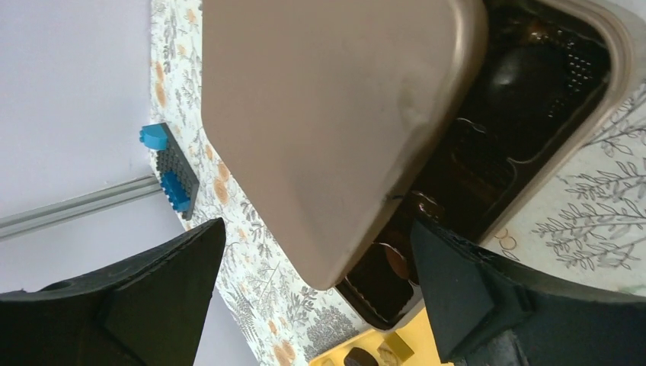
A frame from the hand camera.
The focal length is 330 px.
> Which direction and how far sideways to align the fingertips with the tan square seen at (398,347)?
6.2 cm to the right
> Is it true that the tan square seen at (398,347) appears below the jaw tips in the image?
yes
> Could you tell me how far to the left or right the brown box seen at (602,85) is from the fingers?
7.8 cm to the right
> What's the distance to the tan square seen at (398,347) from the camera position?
about 26.4 cm
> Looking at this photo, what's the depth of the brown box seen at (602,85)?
about 8.9 cm
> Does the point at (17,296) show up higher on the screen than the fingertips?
no
